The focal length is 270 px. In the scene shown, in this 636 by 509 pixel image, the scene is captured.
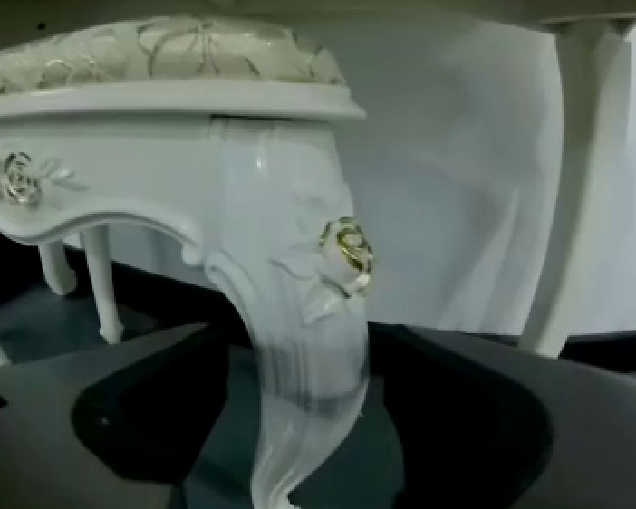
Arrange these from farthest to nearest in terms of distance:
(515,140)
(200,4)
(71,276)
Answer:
1. (71,276)
2. (515,140)
3. (200,4)

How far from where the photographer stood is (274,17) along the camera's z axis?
28.7 centimetres

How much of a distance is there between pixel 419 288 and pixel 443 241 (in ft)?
0.266

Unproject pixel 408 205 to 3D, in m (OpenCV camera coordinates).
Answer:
(0.127, -0.065, 0.372)

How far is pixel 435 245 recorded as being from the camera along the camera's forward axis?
387mm

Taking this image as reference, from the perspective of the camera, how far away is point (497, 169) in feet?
1.092

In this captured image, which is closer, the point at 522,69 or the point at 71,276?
the point at 522,69

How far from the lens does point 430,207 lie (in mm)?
368

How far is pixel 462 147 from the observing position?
330mm

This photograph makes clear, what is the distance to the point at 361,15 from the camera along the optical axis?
0.279m

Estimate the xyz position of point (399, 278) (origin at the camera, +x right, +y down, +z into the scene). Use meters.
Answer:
(0.123, 0.037, 0.415)

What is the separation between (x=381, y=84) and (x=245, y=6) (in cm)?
20.4

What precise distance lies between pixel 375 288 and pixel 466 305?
0.478 feet

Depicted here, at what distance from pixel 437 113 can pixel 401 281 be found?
0.247 m

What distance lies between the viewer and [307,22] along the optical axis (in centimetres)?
29.0

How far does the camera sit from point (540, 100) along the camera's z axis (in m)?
0.286

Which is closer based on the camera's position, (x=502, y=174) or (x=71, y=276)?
(x=502, y=174)

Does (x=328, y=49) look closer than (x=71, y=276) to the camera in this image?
Yes

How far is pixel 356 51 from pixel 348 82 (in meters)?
0.044

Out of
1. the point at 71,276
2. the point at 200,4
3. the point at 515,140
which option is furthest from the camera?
the point at 71,276

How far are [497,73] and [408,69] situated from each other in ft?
0.410

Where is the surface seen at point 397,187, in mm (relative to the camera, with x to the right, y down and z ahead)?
(111, -90, 365)

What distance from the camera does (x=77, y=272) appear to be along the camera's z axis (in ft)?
1.728
